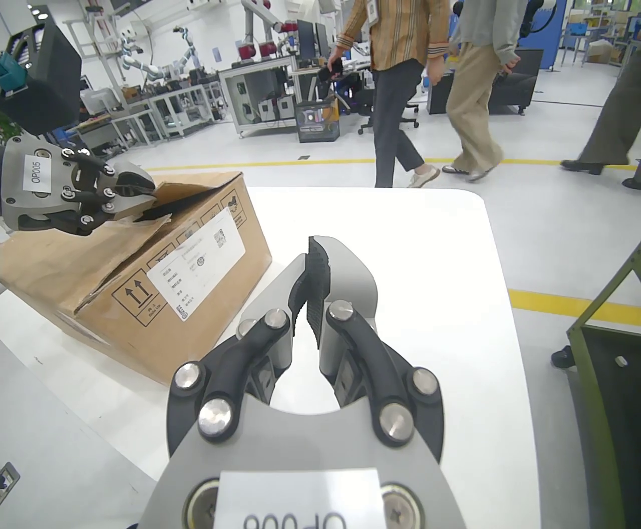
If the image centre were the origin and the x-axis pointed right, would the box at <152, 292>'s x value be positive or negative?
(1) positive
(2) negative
(2)
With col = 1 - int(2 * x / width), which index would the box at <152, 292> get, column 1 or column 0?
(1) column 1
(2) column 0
(1)
